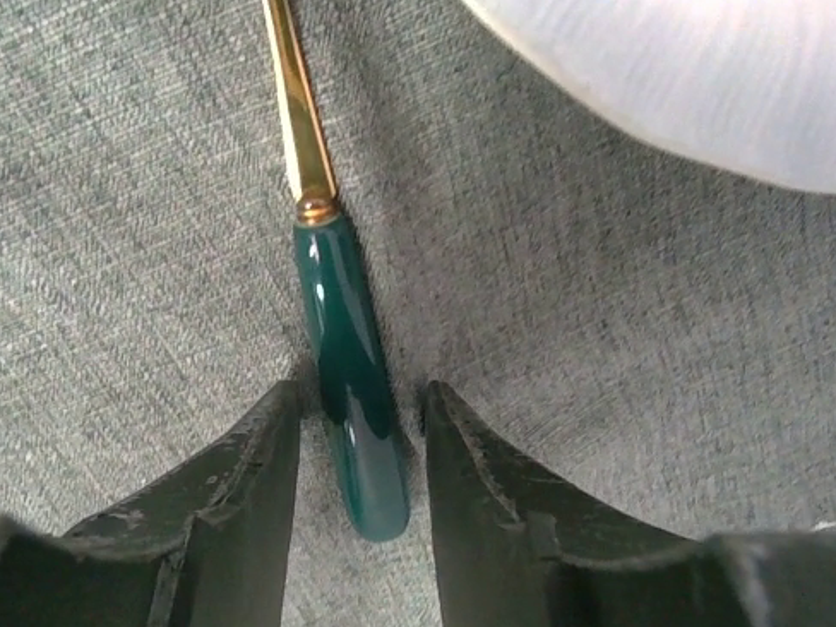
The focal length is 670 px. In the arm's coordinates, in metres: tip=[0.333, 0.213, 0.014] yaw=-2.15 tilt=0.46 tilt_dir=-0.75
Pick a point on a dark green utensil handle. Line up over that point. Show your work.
Dark green utensil handle: pixel (360, 413)
Going straight down, the gripper lands at: (360, 394)
Gap right in the image: about 0.000 m
Gap up in the image: about -0.005 m
Image right, in the arm's axes = (cos(yaw), sin(yaw)) = (cos(-2.15), sin(-2.15)) = (-0.547, -0.837)
Image up, in the arm's axes = (-sin(yaw), cos(yaw)) = (0.837, -0.547)
Move = gap right * image right + gap up * image up = 0.000 * (-0.547, -0.837) + (-0.005) * (0.837, -0.547) = (-0.004, 0.003) m
Target = tip + move = (0.333, 0.213) + (-0.004, 0.003) = (0.329, 0.216) m
Length of the move = sqrt((-0.004)^2 + 0.003^2) = 0.005 m
Already lined up (within 0.02 m)? 0.005 < 0.02, so yes
